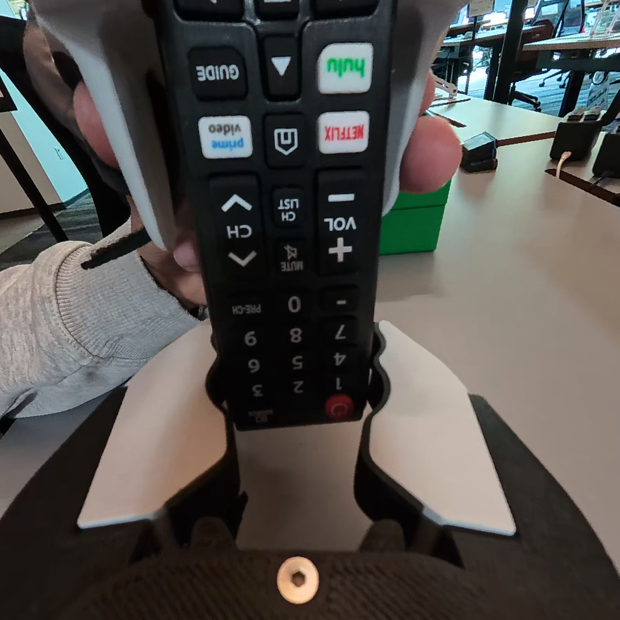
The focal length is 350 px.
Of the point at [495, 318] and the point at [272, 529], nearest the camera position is the point at [272, 529].
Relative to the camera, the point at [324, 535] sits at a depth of 160 mm.
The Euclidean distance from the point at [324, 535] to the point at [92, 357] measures 175 mm.
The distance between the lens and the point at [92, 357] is 213 mm.
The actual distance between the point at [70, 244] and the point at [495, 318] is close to 310 mm.
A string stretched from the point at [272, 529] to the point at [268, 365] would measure 118 mm.
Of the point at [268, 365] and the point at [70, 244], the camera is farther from the point at [70, 244].
